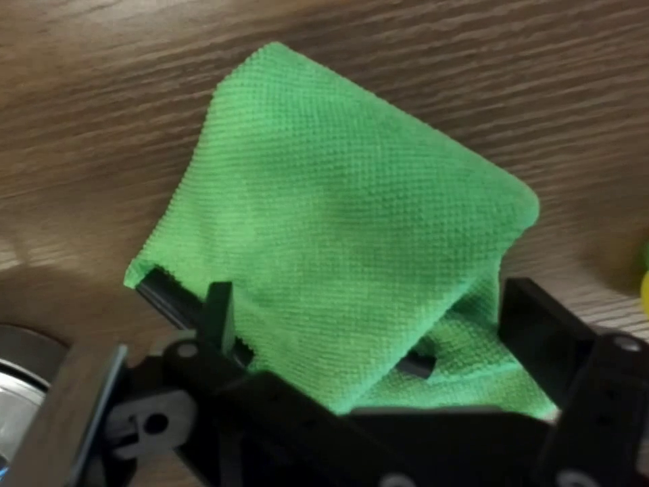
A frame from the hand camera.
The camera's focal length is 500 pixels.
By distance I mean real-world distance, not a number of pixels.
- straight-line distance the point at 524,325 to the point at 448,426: 6.9 cm.
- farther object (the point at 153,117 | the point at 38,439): The point at 153,117.
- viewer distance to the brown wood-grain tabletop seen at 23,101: 17.0 cm.
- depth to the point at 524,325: 15.2 cm.
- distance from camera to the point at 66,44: 16.5 cm.
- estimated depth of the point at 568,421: 8.6 cm.
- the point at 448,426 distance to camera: 9.4 cm.
